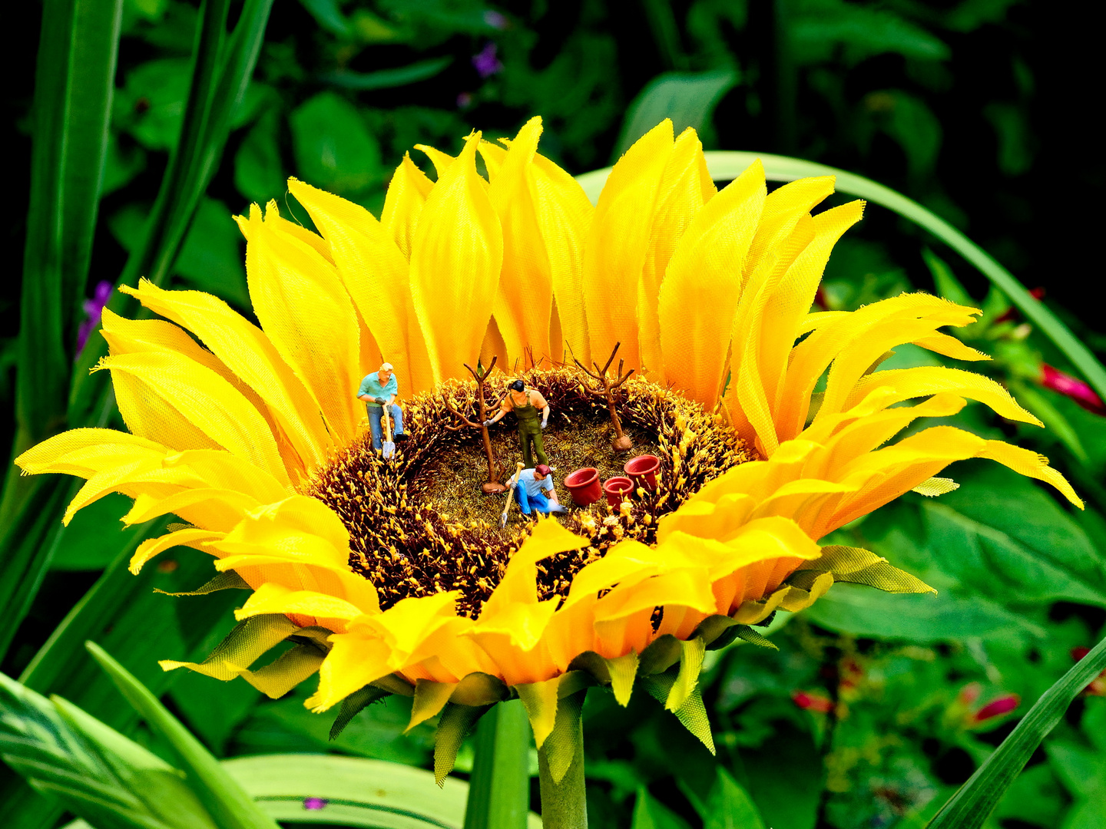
Input: From where this photo was taken, how far away is the figurine in teal shirt at <381, 398>?
Output: 33.2cm.
Input: Estimate the distance from the camera to the sunflower center.
Output: 32.4cm.
Input: Depth of the yellow petal at <455, 266> from the viewer?
Output: 34.4cm.
Input: Give the depth of the point at <18, 552> relative to the camera.
Output: 34.0cm.
Input: Depth of the point at <129, 384> from the viewer?
Output: 29.8cm.
